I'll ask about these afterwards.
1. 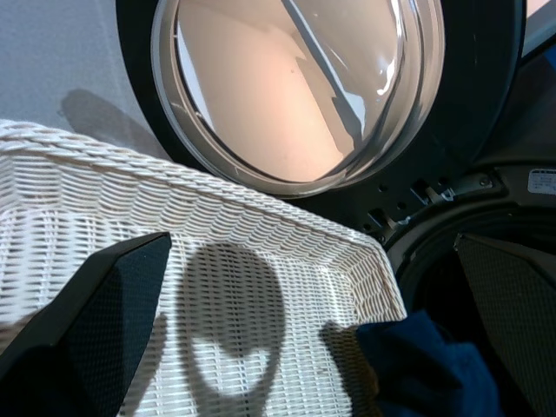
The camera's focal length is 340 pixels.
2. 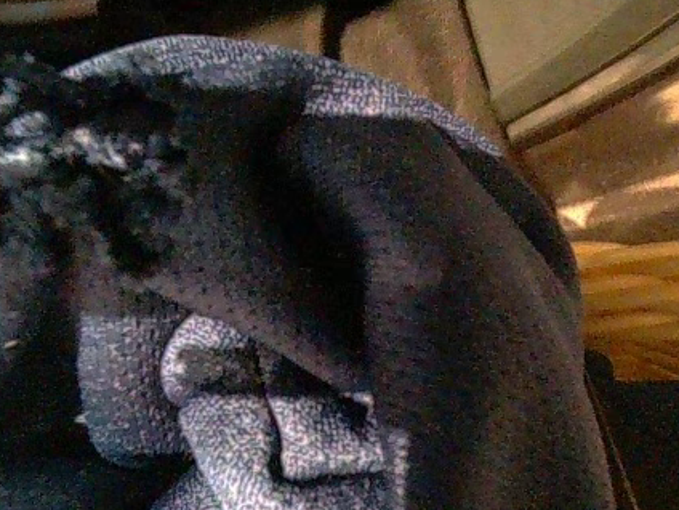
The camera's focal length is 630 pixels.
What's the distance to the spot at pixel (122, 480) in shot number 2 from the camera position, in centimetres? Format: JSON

{"value_cm": 7.9}

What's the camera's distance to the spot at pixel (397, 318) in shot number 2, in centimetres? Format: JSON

{"value_cm": 6.4}

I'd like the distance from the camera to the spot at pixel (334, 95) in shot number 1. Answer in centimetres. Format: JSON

{"value_cm": 30.4}

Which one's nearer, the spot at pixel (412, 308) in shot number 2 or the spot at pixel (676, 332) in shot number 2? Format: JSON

{"value": "spot at pixel (412, 308) in shot number 2"}

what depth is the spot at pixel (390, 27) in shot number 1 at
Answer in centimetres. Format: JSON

{"value_cm": 27.6}

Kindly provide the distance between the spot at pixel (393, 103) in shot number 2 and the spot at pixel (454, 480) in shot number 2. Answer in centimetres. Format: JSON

{"value_cm": 4.3}

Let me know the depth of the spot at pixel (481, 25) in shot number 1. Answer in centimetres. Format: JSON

{"value_cm": 27.2}

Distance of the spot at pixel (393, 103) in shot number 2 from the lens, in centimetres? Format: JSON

{"value_cm": 7.5}

